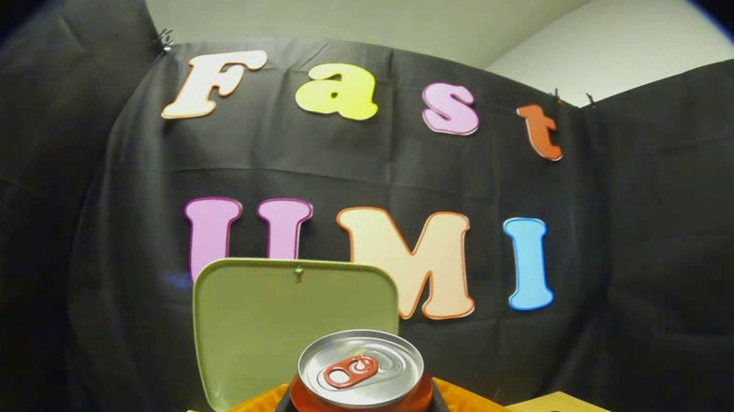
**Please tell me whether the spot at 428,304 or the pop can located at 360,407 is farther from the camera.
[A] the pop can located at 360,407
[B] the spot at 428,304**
[B] the spot at 428,304

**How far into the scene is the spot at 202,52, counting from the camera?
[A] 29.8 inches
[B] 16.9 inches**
[A] 29.8 inches

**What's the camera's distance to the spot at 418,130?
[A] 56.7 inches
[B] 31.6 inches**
[B] 31.6 inches

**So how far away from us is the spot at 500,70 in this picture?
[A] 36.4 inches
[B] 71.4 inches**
[B] 71.4 inches

